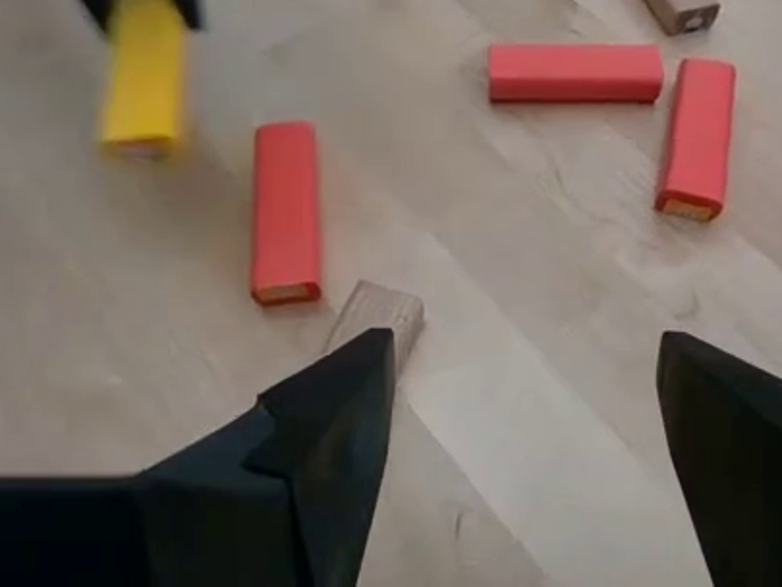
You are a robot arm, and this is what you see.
To keep the red block at (537, 72) in view, which half of the photo should you cover, the left or right?
left
Does the yellow block at (141, 116) come after or before the image centre in a left-to-right scan?
before
If the yellow block at (141, 116) stays put and the red block at (537, 72) is nudged sideways toward it, is the red block at (537, 72) nudged left or right?
left
